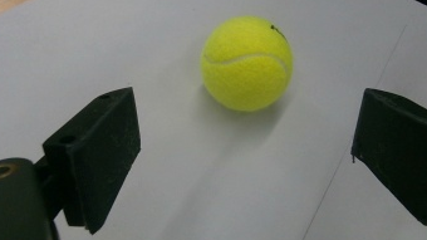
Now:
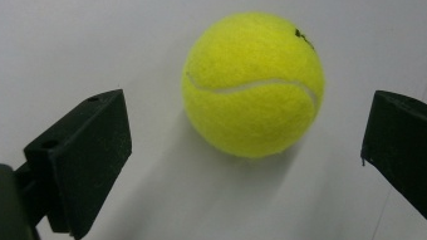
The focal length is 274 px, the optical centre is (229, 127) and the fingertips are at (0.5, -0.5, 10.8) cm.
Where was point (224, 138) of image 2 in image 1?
[228, 94]
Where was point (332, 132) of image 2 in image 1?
[308, 101]
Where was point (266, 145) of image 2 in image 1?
[256, 96]
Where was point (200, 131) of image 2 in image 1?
[212, 93]
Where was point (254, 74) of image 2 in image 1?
[245, 50]
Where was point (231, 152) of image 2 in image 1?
[233, 107]
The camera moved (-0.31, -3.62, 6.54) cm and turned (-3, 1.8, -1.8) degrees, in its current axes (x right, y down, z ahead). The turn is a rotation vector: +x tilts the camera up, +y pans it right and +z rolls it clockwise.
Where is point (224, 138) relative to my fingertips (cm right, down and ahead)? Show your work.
Same point in image 1: (228, 94)
Lens distortion: small
With the camera's turn undone = (228, 94) rotated by (3, -1.8, 1.8) degrees = (221, 79)
Parallax in y = 79 − 138 = -59 px
Pixels from centre = 79 − 127 = -48 px
Depth = (focal length × move down − pixels from centre × move ahead) ÷ parallax = (274 × (-3.62) − (-48) × 6.54) ÷ (-59) = (-991.88 − (-313.92)) ÷ (-59) = -677.96 ÷ (-59) = 11.5 cm
Right of the camera = (x − centre x) × depth ÷ focal length = (224 − 229) × 11.5 ÷ 274 = -0.2 cm
Down from the camera = (y − centre y) × depth ÷ focal length = (138 − 127) × 11.5 ÷ 274 = 0.5 cm
Offset = (right, down, depth) − fingertips = (-0.2, 0.5, 11.5) − (0.5, -0.5, 10.8) = (-0.7, 1.0, 0.7) cm
Would the fingertips close on that exact spot? maybe
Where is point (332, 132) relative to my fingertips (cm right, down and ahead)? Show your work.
Same point in image 1: (308, 101)
Lens distortion: small
With the camera's turn undone = (308, 101) rotated by (3, -1.8, 1.8) degrees = (300, 89)
Parallax in y = 89 − 132 = -43 px
Pixels from centre = 89 − 127 = -38 px
Depth = (focal length × move down − pixels from centre × move ahead) ÷ parallax = (274 × (-3.62) − (-38) × 6.54) ÷ (-43) = (-991.88 − (-248.52)) ÷ (-43) = -743.36 ÷ (-43) = 17.3 cm
Right of the camera = (x − centre x) × depth ÷ focal length = (332 − 229) × 17.3 ÷ 274 = 6.5 cm
Down from the camera = (y − centre y) × depth ÷ focal length = (132 − 127) × 17.3 ÷ 274 = 0.3 cm
Offset = (right, down, depth) − fingertips = (6.5, 0.3, 17.3) − (0.5, -0.5, 10.8) = (6.0, 0.8, 6.5) cm
Would the fingertips close on that exact spot? no
